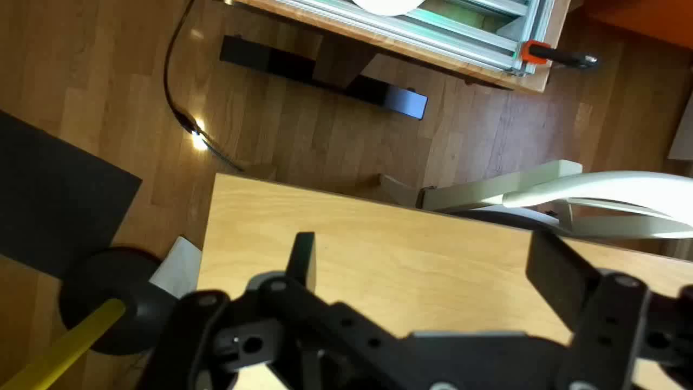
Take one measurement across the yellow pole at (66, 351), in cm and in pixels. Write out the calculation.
Real size ≈ 6.4 cm
Edge pixels: (57, 340), (74, 361)
Size in pixels = √((74 - 57)² + (361 - 340)²) = 27 px
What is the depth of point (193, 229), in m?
1.27
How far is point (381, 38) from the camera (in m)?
0.59
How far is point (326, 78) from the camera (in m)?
1.06
